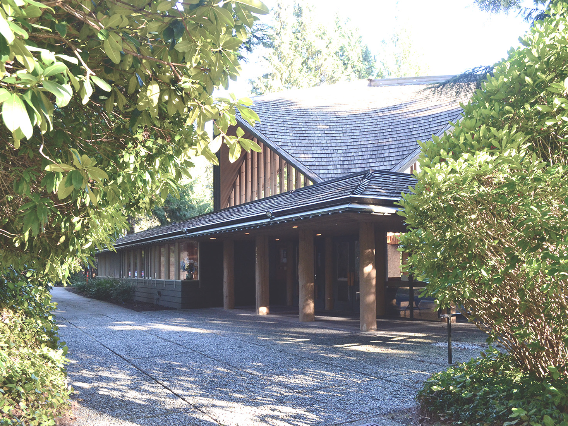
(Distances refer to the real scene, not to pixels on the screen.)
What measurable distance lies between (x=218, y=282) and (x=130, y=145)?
17091 mm

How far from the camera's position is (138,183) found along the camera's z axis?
3581 millimetres

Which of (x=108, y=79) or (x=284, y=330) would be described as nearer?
(x=108, y=79)

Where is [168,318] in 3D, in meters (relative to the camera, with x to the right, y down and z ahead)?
(-3.90, 3.54, 16.11)

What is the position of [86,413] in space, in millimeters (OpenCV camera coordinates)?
(-2264, 2298, 5493)

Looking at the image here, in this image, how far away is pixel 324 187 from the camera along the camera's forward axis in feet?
43.3

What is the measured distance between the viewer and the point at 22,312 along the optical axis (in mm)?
5365

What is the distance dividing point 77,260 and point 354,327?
859cm

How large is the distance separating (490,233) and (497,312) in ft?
2.74

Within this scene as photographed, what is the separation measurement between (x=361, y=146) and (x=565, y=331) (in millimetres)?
12825

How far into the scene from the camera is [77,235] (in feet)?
12.6

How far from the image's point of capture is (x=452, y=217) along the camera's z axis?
4242 millimetres

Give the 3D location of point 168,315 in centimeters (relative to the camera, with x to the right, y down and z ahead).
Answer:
(-417, 367, 1722)

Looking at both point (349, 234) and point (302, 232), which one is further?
point (349, 234)

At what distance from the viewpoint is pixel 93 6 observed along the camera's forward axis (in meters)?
3.28

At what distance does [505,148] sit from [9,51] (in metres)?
3.61

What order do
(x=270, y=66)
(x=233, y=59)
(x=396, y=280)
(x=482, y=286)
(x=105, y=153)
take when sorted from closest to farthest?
(x=233, y=59) < (x=105, y=153) < (x=482, y=286) < (x=396, y=280) < (x=270, y=66)

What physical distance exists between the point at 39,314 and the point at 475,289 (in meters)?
4.81

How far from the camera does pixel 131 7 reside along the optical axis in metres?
3.11

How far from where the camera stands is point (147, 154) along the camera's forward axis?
3700 millimetres

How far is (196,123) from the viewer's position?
353 cm

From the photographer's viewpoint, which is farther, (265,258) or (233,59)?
(265,258)

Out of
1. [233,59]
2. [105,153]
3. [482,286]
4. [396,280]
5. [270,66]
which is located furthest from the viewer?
[270,66]
